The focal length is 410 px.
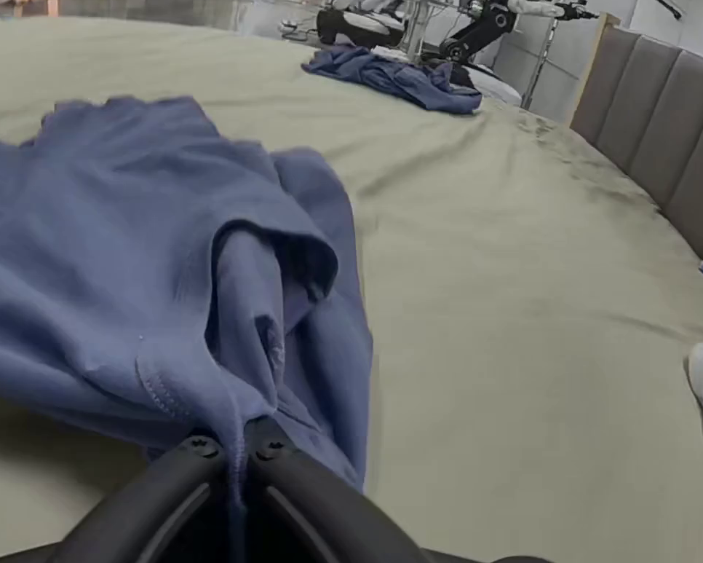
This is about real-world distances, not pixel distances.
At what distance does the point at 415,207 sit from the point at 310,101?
0.276 m

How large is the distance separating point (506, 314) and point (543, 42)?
372.9cm

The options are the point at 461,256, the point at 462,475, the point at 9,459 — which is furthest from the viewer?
the point at 461,256

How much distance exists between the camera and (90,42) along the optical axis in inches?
23.77

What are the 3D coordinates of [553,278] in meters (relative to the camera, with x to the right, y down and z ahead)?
(0.194, 0.000, 0.375)

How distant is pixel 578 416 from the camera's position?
25.1cm

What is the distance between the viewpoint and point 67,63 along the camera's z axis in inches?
18.83

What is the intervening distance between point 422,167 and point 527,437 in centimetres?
33.6

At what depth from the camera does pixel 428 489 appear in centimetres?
18.2

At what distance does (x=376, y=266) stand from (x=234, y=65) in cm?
52.8

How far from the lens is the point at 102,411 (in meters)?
0.114

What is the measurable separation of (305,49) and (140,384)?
994 mm

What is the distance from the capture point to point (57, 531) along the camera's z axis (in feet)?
0.356

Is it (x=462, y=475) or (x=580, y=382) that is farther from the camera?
(x=580, y=382)

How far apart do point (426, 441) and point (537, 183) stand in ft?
1.623

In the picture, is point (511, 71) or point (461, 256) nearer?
point (461, 256)

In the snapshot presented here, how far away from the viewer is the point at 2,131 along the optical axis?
0.283m

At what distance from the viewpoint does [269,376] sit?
129 mm

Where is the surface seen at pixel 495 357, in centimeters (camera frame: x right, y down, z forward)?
(9.7, 5.0, 26.7)

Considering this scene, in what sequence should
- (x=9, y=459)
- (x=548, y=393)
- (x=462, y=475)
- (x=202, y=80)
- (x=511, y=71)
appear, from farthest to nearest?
(x=511, y=71) > (x=202, y=80) > (x=548, y=393) > (x=462, y=475) > (x=9, y=459)

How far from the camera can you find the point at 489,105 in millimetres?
948

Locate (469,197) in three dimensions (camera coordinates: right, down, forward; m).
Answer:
(0.133, -0.089, 0.450)
